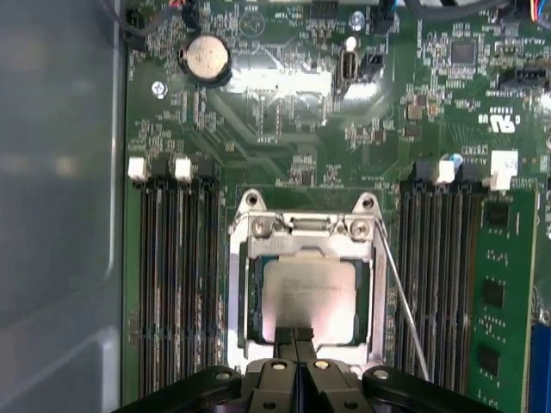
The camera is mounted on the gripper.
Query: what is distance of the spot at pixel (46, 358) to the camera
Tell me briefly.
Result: 11.7 centimetres, roughly.
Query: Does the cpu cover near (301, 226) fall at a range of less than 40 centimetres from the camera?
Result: yes
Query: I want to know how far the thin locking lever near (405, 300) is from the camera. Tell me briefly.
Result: Estimated at 16.3 centimetres.
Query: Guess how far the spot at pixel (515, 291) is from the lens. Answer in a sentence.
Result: Its depth is about 13.7 centimetres.
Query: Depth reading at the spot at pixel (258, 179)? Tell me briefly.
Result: About 16.5 centimetres from the camera.
